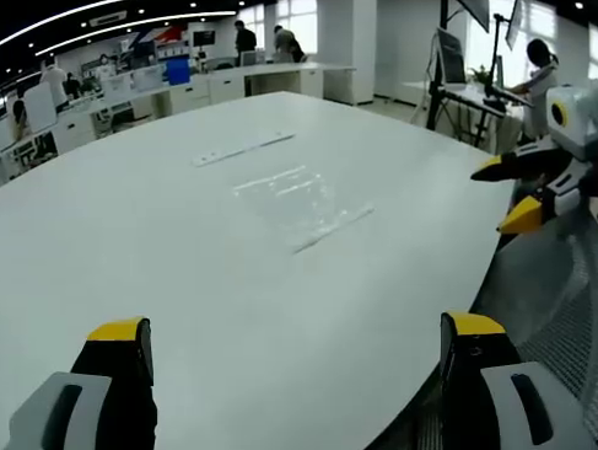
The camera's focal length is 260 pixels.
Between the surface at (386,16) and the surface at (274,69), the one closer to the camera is the surface at (274,69).
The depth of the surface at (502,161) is 24 cm.
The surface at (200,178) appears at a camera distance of 51 cm.
